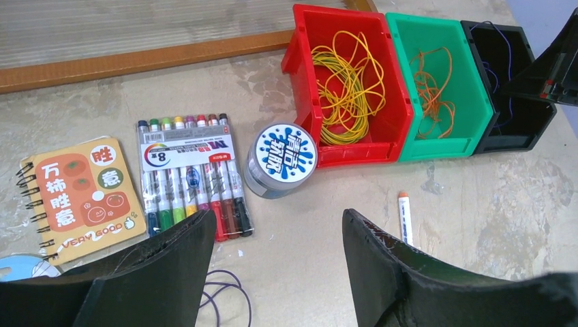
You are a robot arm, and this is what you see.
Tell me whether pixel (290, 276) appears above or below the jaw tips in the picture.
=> below
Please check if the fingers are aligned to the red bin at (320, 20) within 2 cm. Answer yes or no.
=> no
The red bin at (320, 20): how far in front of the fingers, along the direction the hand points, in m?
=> 0.272
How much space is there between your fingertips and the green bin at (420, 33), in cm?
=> 36.6
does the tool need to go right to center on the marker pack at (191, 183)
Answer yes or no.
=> no
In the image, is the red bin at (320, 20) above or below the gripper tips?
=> above
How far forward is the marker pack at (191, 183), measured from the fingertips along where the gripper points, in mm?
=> 108
